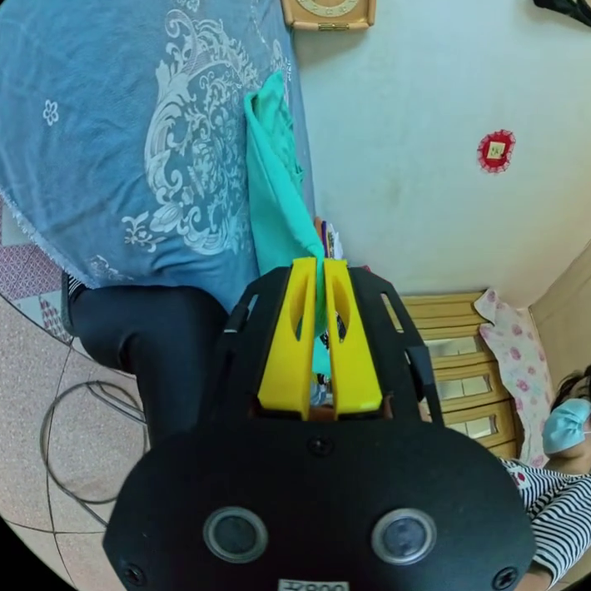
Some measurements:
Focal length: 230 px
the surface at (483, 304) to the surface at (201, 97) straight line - 2562 millimeters
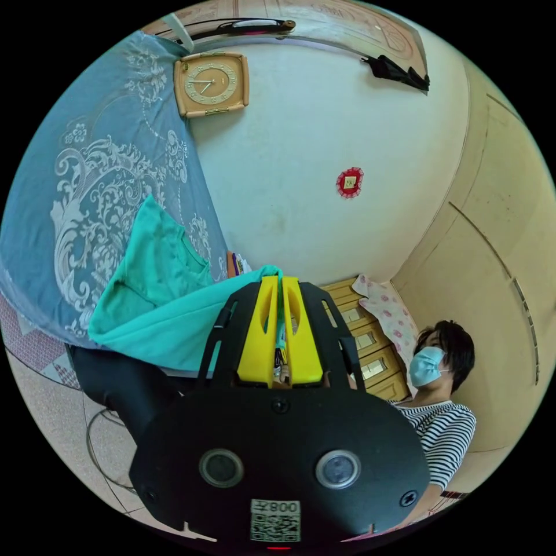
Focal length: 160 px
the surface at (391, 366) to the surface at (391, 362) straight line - 55 millimeters
